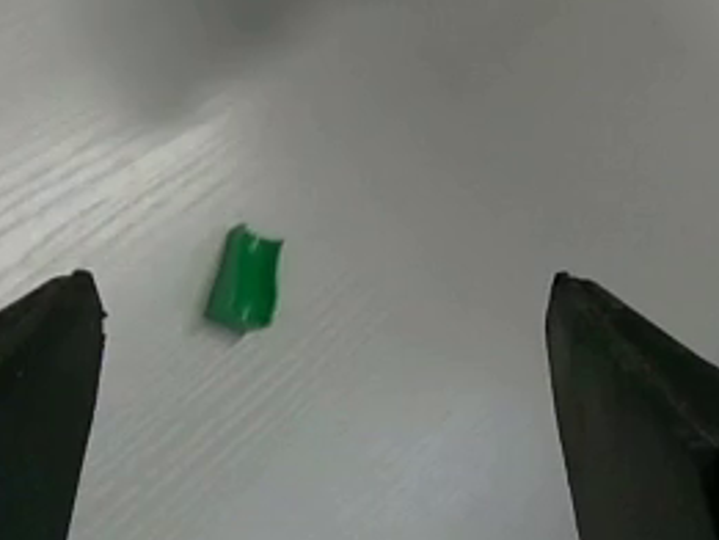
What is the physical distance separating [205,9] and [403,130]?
0.281ft

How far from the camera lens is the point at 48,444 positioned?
0.13 metres

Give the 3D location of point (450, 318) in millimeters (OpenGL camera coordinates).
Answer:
(33, -17, -397)

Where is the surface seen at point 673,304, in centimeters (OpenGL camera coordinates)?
(13.1, -1.4, -45.4)

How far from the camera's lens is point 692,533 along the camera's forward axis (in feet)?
0.29

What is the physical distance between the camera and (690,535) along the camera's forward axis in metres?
0.09

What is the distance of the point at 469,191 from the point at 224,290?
0.11m

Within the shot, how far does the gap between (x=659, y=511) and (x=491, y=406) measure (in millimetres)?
304

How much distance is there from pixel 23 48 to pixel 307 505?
17.1cm

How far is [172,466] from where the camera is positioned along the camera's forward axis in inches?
13.26

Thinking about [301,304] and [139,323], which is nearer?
[139,323]

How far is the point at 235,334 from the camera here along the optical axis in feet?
1.16

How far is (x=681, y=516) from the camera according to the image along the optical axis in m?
0.09

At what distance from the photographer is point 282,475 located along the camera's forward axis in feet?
1.16

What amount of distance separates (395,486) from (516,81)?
0.547 ft

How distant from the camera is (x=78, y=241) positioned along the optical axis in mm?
332

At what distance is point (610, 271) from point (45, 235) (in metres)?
0.23

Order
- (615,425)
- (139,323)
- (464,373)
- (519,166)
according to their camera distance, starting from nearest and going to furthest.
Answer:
(615,425), (139,323), (464,373), (519,166)

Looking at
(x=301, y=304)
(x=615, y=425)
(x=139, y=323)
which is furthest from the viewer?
(x=301, y=304)

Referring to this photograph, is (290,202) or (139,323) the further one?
(290,202)

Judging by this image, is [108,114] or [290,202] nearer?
[108,114]

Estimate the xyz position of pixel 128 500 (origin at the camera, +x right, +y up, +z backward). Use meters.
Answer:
(-0.069, -0.068, -0.329)

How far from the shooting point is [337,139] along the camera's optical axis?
384 mm
